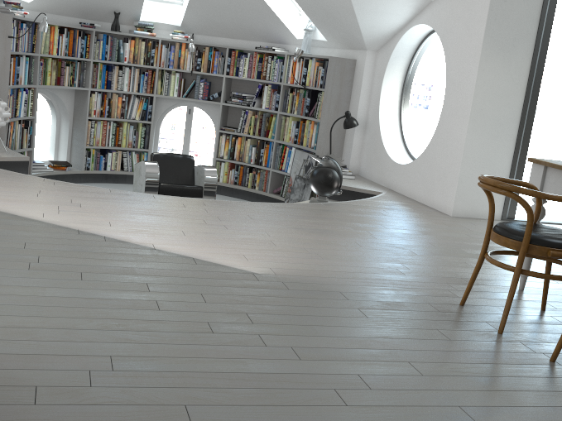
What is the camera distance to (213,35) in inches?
406

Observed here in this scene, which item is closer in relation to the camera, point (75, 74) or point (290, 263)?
point (290, 263)

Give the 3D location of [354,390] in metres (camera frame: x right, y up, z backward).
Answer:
(0.27, -0.67, -2.74)

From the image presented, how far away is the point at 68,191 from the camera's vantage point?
5657 millimetres

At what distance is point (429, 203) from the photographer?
7.28 metres

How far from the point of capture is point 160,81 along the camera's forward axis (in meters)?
10.1

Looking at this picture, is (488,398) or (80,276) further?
(80,276)

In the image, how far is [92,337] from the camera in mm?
2875

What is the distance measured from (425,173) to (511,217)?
0.92 meters

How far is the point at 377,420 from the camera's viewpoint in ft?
8.28

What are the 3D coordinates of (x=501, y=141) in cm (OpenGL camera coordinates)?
(201, 64, -684)

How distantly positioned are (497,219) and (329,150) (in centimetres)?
226

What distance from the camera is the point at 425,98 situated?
32617mm

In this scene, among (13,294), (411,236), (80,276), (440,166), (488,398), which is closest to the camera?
(488,398)

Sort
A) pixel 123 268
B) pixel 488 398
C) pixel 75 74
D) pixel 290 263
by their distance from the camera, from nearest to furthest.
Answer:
pixel 488 398 → pixel 123 268 → pixel 290 263 → pixel 75 74

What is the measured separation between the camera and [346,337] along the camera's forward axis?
10.8ft

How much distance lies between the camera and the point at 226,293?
145 inches

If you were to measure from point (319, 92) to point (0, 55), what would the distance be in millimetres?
3867

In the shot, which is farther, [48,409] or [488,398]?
[488,398]

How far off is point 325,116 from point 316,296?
5394mm

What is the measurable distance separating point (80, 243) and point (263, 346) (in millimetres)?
1649

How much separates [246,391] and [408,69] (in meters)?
6.49

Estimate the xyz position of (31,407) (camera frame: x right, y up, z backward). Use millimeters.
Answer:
(-783, -618, -2263)
